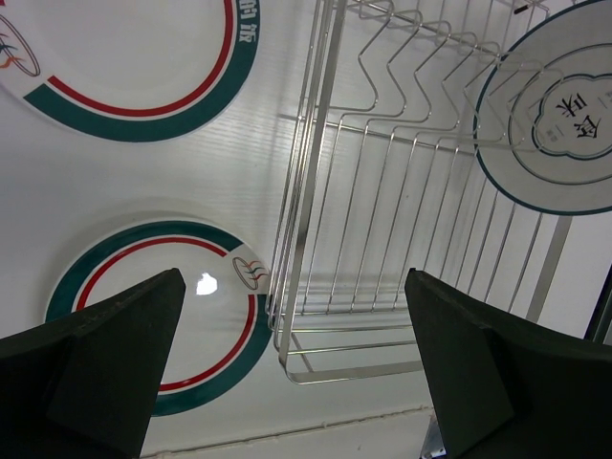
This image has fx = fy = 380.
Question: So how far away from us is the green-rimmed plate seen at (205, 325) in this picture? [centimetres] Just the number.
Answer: 37.1

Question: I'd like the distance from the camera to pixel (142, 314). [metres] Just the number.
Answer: 0.112

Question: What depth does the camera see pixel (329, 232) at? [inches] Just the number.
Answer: 15.9

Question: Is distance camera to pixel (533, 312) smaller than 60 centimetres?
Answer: Yes.

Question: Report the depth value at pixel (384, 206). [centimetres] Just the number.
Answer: 42.5

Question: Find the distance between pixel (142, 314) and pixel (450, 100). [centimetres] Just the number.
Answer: 40.6

